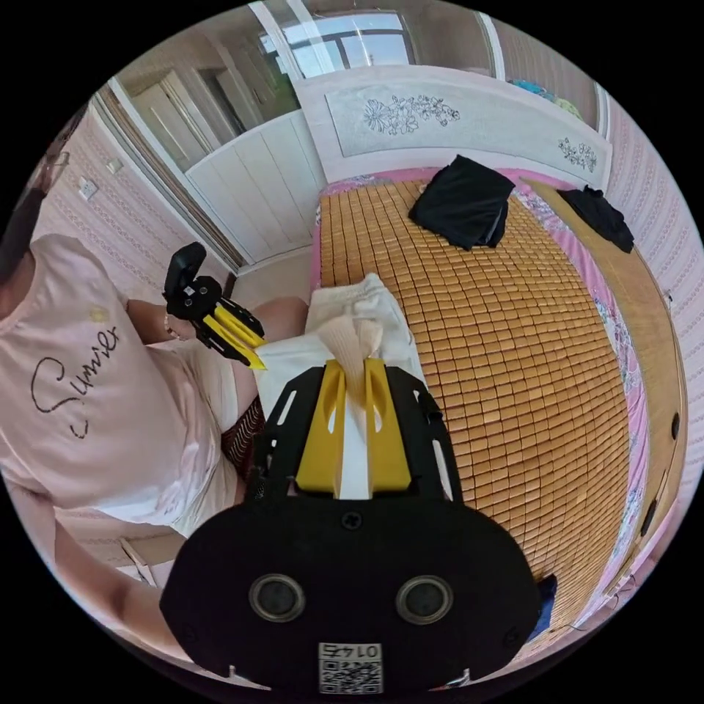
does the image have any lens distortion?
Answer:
Yes, it's a strong fisheye view with a circular frame and black corners.
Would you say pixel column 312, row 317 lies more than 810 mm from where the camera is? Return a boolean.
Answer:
false
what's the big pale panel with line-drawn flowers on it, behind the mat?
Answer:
It's the headboard of a bed.
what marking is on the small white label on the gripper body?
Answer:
A QR code with printed characters
